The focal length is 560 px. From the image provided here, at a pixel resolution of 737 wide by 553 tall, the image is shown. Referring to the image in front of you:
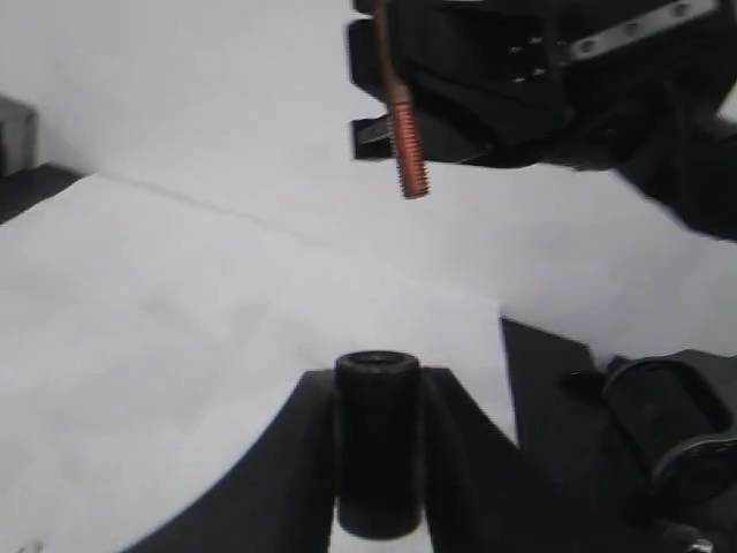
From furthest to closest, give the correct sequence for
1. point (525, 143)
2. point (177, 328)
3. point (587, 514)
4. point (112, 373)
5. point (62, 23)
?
point (62, 23) > point (177, 328) > point (112, 373) > point (525, 143) > point (587, 514)

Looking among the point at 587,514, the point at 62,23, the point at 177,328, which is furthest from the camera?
the point at 62,23

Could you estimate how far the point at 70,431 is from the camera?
436 millimetres

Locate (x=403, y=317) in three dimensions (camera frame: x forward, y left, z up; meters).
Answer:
(0.703, -0.054, -0.077)

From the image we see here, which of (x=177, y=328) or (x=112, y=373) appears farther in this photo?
(x=177, y=328)

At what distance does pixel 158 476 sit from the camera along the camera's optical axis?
0.424 meters

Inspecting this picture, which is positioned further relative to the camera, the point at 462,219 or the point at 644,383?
the point at 462,219

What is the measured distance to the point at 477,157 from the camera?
0.224 meters

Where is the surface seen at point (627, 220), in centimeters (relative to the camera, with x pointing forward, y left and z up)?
(69.6, -32.6, 4.4)

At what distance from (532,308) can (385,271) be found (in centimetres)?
20.8

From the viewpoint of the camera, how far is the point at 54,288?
56.9cm

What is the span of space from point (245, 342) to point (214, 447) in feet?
0.448

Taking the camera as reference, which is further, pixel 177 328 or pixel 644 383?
pixel 177 328

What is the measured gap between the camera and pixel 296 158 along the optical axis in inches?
29.27

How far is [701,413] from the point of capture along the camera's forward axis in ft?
1.232

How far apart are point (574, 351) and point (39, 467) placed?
61.4 cm

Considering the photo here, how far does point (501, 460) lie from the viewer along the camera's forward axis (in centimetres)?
8.0

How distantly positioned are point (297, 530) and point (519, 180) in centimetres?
67.6

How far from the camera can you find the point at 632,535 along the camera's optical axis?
6.3cm

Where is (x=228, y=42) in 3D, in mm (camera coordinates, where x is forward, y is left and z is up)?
(690, 161, 261)

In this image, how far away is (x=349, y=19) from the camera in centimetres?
65.1

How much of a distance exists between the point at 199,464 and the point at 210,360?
4.80 inches

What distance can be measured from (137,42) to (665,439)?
705mm
